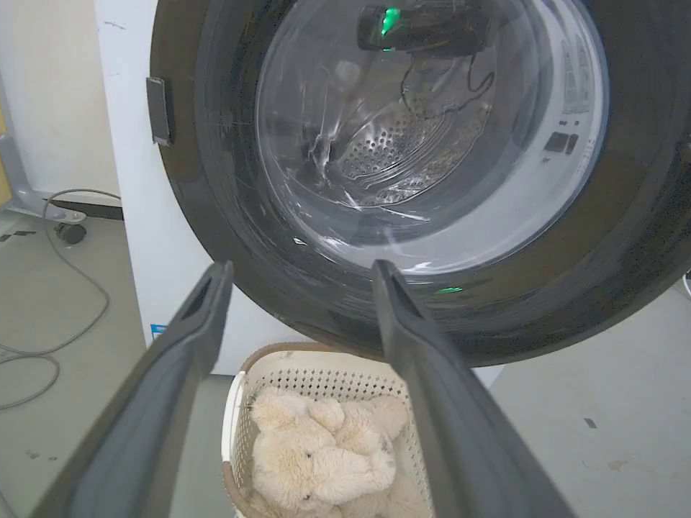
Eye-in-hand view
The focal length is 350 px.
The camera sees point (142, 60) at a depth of 31.6 cm.
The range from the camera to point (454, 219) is 47.4 cm.
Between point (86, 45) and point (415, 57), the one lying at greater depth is point (86, 45).
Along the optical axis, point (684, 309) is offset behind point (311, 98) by 74.6 cm.
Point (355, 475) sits 41.5 cm from the camera.
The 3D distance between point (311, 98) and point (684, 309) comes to 135.6 cm.
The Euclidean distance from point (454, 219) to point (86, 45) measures 91.2 cm.
